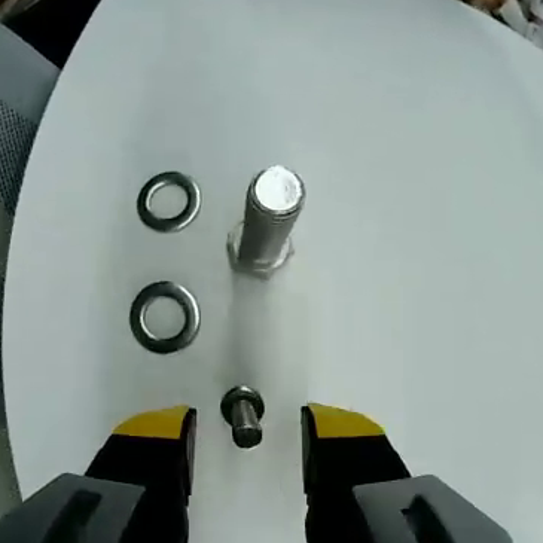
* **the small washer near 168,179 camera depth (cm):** 17.6
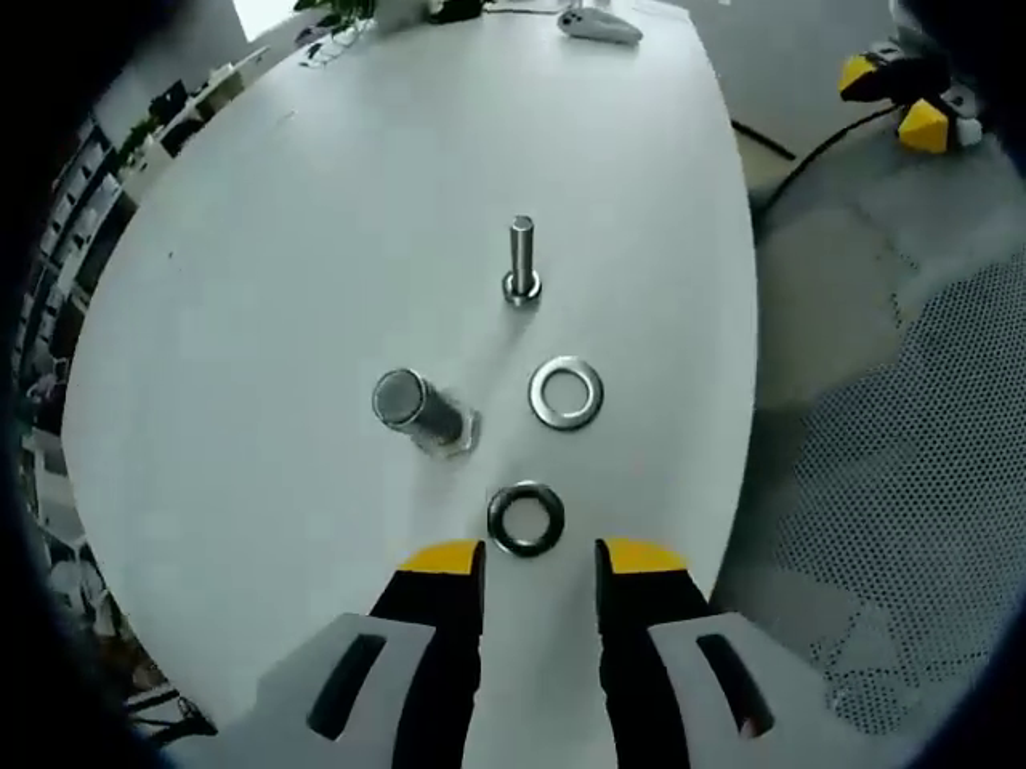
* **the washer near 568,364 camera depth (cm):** 17.2
